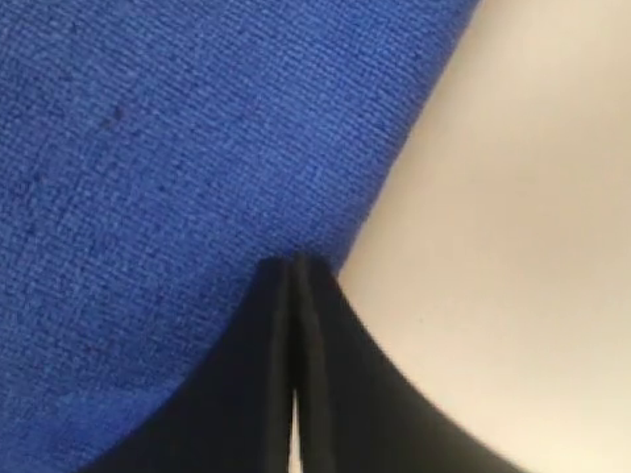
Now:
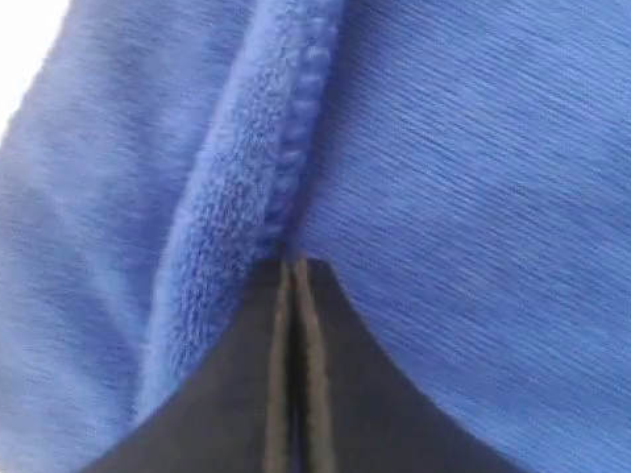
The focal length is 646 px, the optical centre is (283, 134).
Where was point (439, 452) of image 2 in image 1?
on the gripper
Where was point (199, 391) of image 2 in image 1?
on the gripper
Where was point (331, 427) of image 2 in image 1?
on the gripper
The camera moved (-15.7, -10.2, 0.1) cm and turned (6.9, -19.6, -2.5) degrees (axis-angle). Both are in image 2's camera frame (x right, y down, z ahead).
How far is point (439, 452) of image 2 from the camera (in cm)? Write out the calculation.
Match in image 1: it moves with the camera, so can't triangulate
Depth by eye ≈ 6.3 cm
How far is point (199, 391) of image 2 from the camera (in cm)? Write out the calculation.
Match in image 1: it moves with the camera, so can't triangulate
Depth by eye ≈ 7.5 cm
